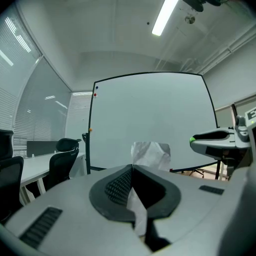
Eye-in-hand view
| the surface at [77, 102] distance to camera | 179.1 centimetres |
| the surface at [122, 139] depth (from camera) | 58.5 centimetres |
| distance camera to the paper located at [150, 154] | 13.7 centimetres |
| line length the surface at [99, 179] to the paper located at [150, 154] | 10.2 centimetres |
